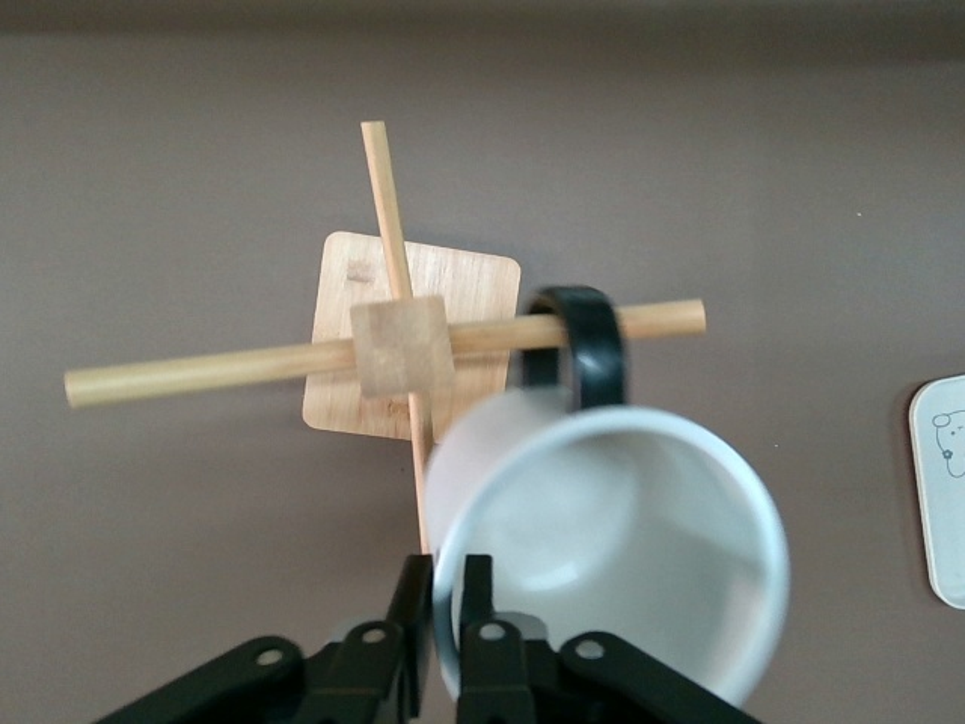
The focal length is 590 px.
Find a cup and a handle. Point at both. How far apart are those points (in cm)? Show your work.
Cup: pixel (603, 558), depth ≈ 22.5 cm
Handle: pixel (581, 340), depth ≈ 15.5 cm
Difference in the image plane ≈ 8.3 cm
Depth difference = 22.5 - 15.5 = 7.0 cm
Total distance = √(difference in the image plane² + depth difference²) = √(8.3² + 7.0²) = 10.9 cm
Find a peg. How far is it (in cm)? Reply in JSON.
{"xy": [228, 365], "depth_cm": 17.7}
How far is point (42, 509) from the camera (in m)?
0.454
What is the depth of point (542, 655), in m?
0.117
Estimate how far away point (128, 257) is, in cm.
45.7
